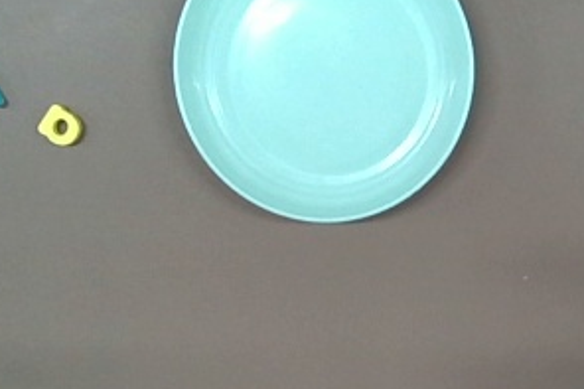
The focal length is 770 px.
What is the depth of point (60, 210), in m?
0.56
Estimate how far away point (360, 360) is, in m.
0.59
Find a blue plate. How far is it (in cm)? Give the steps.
Position in the image: (322, 42)
Opposite edges: (174, 67), (472, 67)
Span in pixels = 472 - 174 = 298 px
Real span ≈ 19.8 cm
Depth = focal length * real span / span in pixels = 770 * 19.8 / 298 = 51.2 cm
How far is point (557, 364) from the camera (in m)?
0.59
